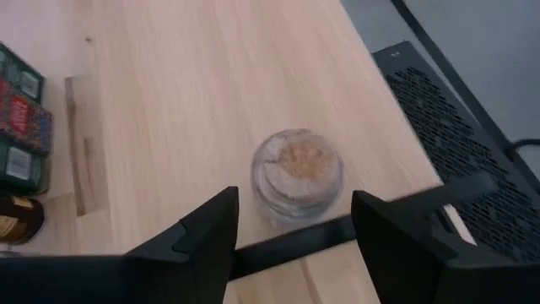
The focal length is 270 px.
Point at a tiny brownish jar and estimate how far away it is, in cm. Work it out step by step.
Position in the image: (21, 209)
Edges: (22, 198), (22, 242)
Size in the image = 242 - 198 = 44 px
Real size ≈ 4.6 cm
Depth = focal length × real size / size in the image = 270 × 4.6 / 44 = 28.2 cm
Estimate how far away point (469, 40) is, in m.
1.420
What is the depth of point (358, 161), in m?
0.172
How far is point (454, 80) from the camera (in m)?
1.322
